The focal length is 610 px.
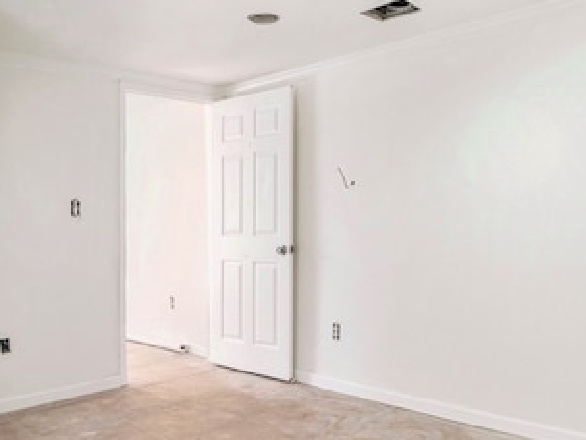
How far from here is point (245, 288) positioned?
4.65 meters

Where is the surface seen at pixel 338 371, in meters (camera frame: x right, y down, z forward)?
(0.31, 1.05, 4.17)

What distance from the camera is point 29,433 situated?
130 inches

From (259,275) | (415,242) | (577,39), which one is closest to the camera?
(577,39)

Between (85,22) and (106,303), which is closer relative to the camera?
(85,22)

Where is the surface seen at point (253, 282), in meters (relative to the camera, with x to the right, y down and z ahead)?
(-0.31, 0.48, 4.59)

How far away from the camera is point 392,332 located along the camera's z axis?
12.7ft

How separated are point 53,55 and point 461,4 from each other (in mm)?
2517

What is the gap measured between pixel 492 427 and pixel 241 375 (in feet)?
6.39

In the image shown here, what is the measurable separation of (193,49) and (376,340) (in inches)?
86.7

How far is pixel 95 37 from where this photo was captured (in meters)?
3.53

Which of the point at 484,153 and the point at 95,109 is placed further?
the point at 95,109

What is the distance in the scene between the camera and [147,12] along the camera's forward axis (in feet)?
10.3

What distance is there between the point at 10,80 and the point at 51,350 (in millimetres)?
1766

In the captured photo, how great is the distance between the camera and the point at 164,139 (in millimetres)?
5605

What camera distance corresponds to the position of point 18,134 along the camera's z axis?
151 inches

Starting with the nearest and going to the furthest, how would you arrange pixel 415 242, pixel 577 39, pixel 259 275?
1. pixel 577 39
2. pixel 415 242
3. pixel 259 275

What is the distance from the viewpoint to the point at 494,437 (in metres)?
3.27

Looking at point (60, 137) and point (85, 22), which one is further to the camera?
point (60, 137)

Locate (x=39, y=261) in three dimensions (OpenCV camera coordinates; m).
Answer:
(-1.67, 0.27, 3.92)

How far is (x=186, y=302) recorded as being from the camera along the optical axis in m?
5.37

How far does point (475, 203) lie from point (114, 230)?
96.3 inches

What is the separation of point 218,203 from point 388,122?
1.62 metres
